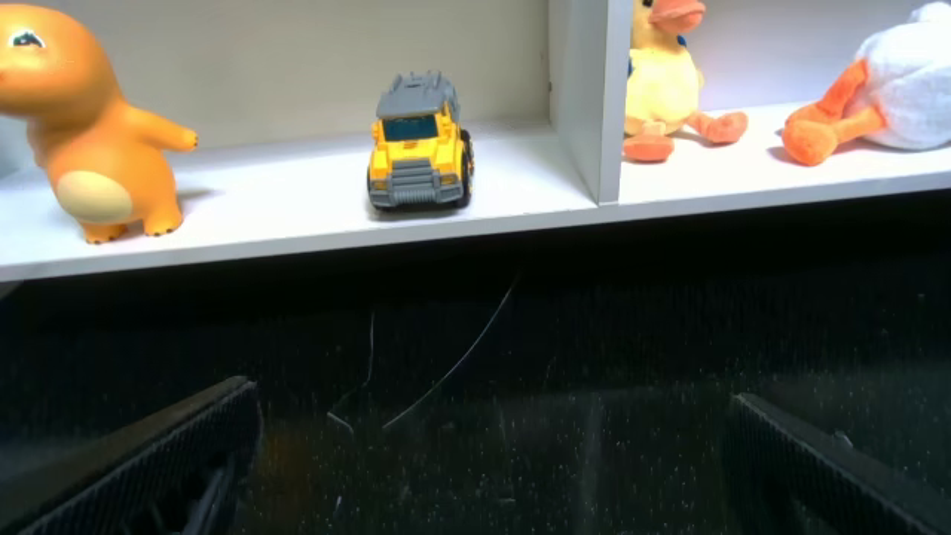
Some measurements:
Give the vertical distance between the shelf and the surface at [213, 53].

about 3.2 inches

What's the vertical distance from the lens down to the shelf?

about 5.6 inches

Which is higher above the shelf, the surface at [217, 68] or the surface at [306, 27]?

the surface at [306, 27]

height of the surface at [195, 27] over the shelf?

about 4.1 inches

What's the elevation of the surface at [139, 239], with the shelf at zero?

about 0.0 inches

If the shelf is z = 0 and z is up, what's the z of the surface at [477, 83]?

about 1.3 inches

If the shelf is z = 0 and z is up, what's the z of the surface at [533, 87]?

about 0.9 inches

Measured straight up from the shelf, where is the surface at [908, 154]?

about 0.0 inches

